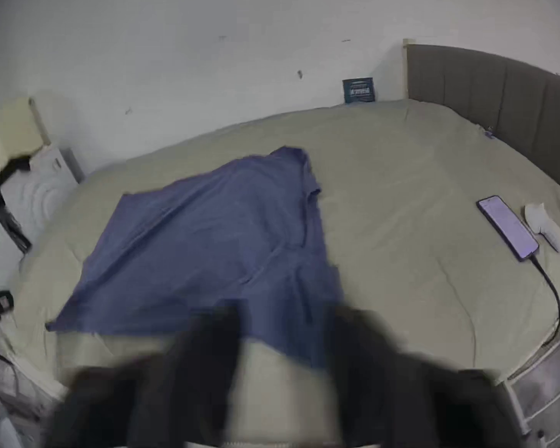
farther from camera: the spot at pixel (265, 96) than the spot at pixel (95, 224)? Yes.
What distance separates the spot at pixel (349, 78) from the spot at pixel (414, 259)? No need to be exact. 105 centimeters.
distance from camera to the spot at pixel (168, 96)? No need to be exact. 93 centimeters.
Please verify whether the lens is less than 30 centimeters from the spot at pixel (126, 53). No.
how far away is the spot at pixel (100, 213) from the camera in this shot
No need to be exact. 62 centimeters.
